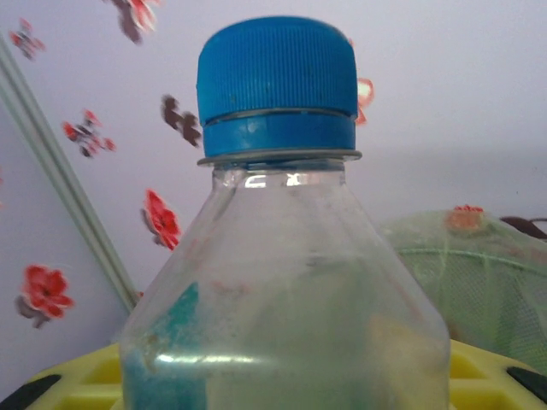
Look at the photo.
Tell which is farther away: the spot at pixel (155, 184) or the spot at pixel (470, 216).
Answer:
It would be the spot at pixel (155, 184).
I want to know how far the spot at pixel (321, 226) is from the camera. No need to be exact.
Answer:
It's 8 centimetres away.
Measure the straight-line distance from the spot at pixel (321, 226) to the spot at pixel (521, 343). No need to be exact.
Answer:
Somewhere around 29 centimetres.
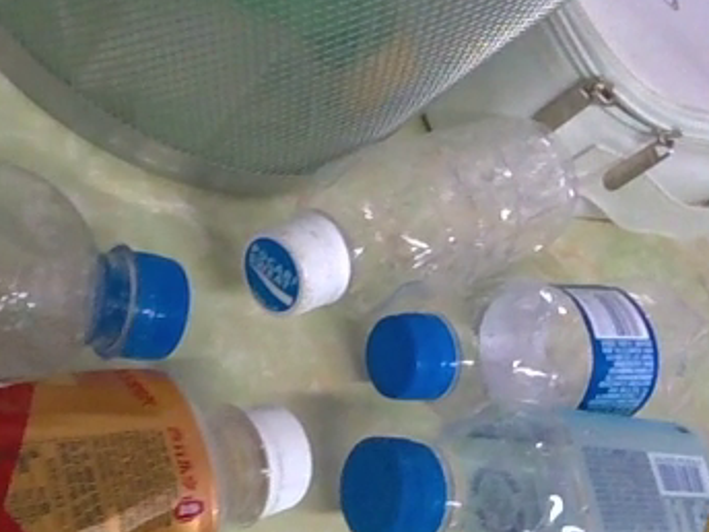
Tell which is farther away: the spot at pixel (553, 211) or the spot at pixel (559, 469).
Answer:
It would be the spot at pixel (553, 211).
I want to know how far the spot at pixel (576, 102) is from the camera. No need to be exact.
Answer:
It's 35 centimetres away.
Measure the straight-line distance from the spot at pixel (553, 211) to the spot at pixel (576, 102). No need to be exact.
Answer:
Somewhere around 5 centimetres.
